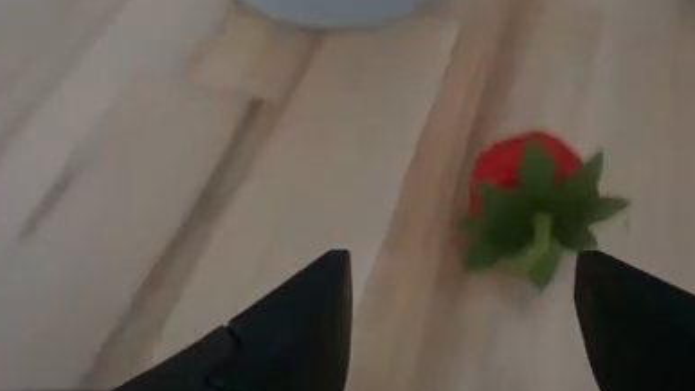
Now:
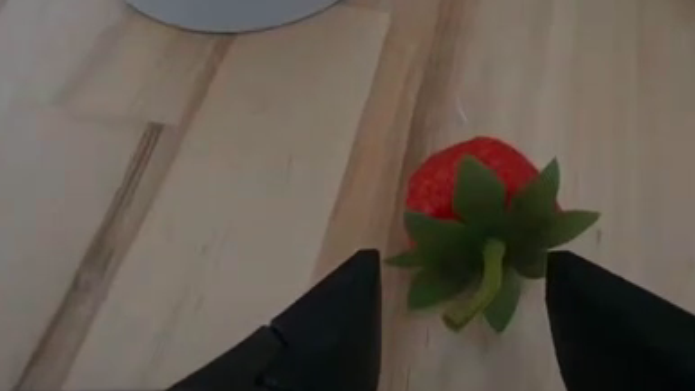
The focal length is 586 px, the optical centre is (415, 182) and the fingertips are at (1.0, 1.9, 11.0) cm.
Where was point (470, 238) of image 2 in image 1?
[525, 211]
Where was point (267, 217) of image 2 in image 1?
[349, 183]
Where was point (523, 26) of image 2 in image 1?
[574, 44]
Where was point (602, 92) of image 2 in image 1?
[640, 106]
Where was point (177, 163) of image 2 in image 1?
[274, 135]
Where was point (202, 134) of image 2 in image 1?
[297, 113]
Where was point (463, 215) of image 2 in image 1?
[522, 190]
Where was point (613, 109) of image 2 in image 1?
[648, 120]
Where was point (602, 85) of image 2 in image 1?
[640, 100]
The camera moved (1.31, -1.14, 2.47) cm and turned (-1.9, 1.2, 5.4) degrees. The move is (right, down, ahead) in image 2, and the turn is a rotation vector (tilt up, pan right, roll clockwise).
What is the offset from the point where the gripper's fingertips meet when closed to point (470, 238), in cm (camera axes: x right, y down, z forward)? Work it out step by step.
Match in image 1: (525, 211)
Lens distortion: small
Corrected for the turn = (525, 211) rotated by (1.9, -1.2, -5.4) degrees = (514, 182)
Parallax in y = 182 − 238 = -56 px
Pixels from centre = 182 − 182 = 0 px
Depth = (focal length × move down − pixels from centre × move ahead) / parallax = (586 × (-1.14) − 0 × 2.47) / (-56) = (-668.04 − 0) / (-56) = -668.04 / (-56) = 11.9 cm
Right of the camera = (x − centre x) × depth / focal length = (470 − 415) × 11.9 / 586 = 1.1 cm
Down from the camera = (y − centre y) × depth / focal length = (238 − 182) × 11.9 / 586 = 1.1 cm
From the fingertips = (right, down, depth) − fingertips = (1.1, 1.1, 11.9) − (1.0, 1.9, 11.0) = (0.1, -0.8, 0.9) cm
Between the fingers? maybe
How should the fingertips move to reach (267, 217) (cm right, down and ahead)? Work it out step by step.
Match in image 1: (349, 183)
Lens distortion: small
Corrected for the turn = (349, 183) rotated by (1.9, -1.2, -5.4) degrees = (336, 170)
Parallax in x = 336 − 267 = 69 px
Pixels from centre = 336 − 415 = -79 px
Depth = (focal length × move right − pixels from centre × move ahead) / parallax = (586 × 1.31 − (-79) × 2.47) / 69 = (767.66 − (-195.13)) / 69 = 962.79 / 69 = 14.0 cm
Right of the camera = (x − centre x) × depth / focal length = (267 − 415) × 14.0 / 586 = -3.5 cm
Down from the camera = (y − centre y) × depth / focal length = (217 − 182) × 14.0 / 586 = 0.8 cm
From the fingertips = (right, down, depth) − fingertips = (-3.5, 0.8, 14.0) − (1.0, 1.9, 11.0) = (-4.5, -1.1, 3.0) cm
Between the fingers? no
